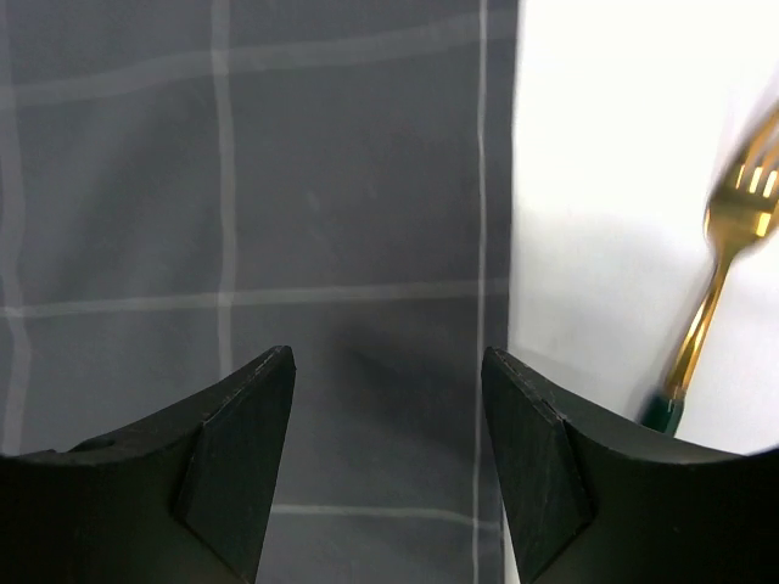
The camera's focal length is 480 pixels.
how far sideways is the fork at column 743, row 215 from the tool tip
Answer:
Relative to the jaws, the side-to-side position of the fork at column 743, row 215 is 11.6 centimetres to the right.
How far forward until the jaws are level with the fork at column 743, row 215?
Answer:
Along the tool axis, the fork at column 743, row 215 sits beyond the tool tip by 3.8 centimetres.
